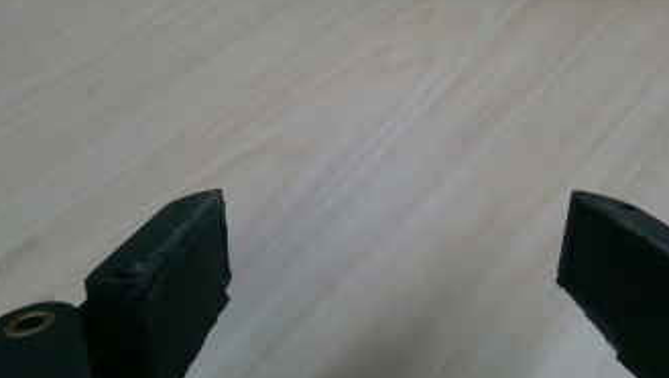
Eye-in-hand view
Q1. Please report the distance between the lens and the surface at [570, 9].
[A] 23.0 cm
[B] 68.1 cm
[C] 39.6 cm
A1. A

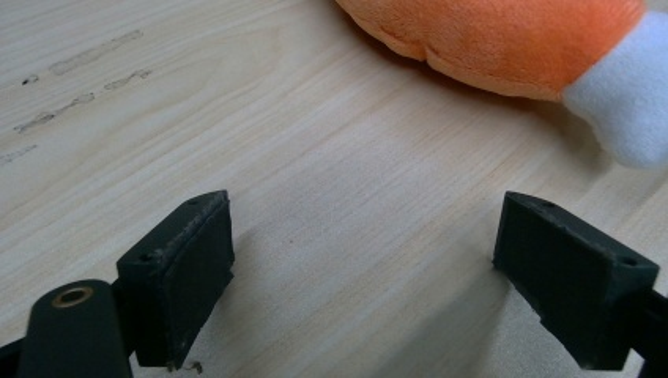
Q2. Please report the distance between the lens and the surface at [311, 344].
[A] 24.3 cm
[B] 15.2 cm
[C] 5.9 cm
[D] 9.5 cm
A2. D

